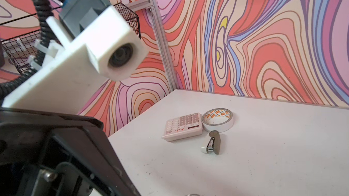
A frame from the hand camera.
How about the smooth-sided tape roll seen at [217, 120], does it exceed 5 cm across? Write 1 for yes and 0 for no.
1
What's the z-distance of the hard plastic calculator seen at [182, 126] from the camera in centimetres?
54 cm.
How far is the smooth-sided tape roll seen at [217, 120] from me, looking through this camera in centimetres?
52 cm.
